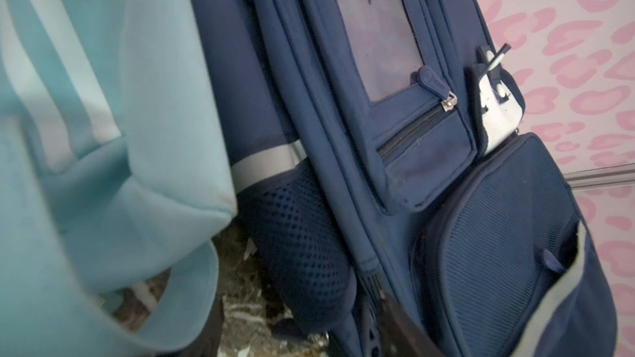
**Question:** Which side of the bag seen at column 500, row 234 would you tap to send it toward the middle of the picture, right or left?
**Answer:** Right.

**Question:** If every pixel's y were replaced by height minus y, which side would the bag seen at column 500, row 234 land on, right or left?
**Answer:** Right.

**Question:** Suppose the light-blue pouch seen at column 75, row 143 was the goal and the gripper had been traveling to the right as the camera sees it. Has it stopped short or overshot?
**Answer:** Overshot.

